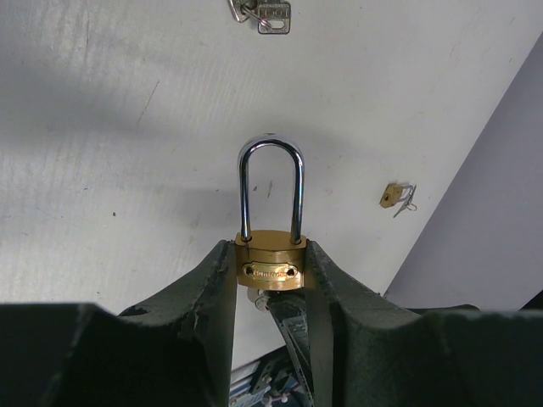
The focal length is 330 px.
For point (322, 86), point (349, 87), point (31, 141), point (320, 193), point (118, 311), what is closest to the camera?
point (31, 141)

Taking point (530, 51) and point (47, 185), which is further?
point (530, 51)

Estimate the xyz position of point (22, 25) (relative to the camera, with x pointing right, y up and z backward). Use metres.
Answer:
(-0.091, 0.066, -0.120)

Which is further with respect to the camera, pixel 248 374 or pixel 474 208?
pixel 474 208

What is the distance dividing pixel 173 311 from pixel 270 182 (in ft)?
0.641

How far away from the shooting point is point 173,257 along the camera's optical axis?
0.756 ft

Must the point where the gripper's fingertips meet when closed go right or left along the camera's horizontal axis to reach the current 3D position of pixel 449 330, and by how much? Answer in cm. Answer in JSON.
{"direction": "right", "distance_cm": 1.7}

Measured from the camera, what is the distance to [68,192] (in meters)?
0.160

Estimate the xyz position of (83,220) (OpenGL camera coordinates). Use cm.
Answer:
(-9.9, -0.7, -17.3)

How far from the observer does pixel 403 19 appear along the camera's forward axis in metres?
0.270

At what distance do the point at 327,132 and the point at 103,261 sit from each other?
0.193m

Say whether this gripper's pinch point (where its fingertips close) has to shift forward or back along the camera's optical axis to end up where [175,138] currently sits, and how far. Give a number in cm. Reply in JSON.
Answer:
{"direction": "forward", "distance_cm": 3.6}

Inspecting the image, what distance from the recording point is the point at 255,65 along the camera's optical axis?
19.6 centimetres

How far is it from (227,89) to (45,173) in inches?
4.03

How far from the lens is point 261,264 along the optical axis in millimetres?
139

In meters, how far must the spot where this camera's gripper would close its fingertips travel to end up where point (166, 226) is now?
0.093

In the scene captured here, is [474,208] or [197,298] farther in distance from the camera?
[474,208]

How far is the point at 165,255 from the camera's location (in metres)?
0.224

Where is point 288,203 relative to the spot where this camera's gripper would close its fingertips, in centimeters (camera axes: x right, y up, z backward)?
(1.4, 2.1, -14.2)

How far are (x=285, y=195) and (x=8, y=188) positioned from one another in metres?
0.188

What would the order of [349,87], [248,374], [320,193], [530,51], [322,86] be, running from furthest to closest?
[530,51]
[248,374]
[320,193]
[349,87]
[322,86]

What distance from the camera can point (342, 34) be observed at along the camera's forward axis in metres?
0.231

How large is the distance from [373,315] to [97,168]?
0.150 metres

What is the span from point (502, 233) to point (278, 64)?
1.929ft

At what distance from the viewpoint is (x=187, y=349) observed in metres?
0.064

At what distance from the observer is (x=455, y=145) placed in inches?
20.56

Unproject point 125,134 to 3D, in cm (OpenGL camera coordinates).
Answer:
(-7.3, 3.6, -16.5)
